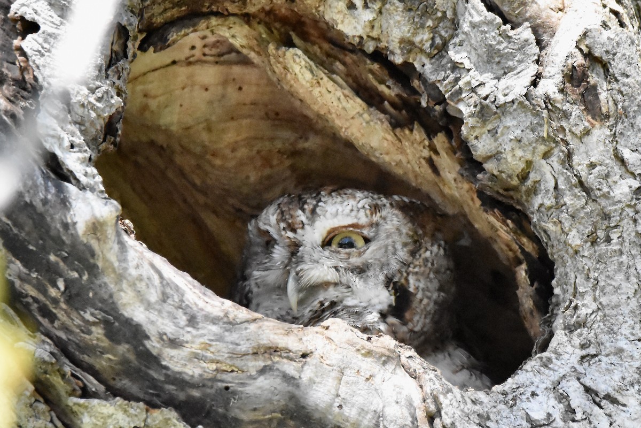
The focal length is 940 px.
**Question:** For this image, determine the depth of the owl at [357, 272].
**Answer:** about 311 mm

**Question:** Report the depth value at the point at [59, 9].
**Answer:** about 239 mm

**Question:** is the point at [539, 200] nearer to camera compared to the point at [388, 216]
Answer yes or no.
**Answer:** yes

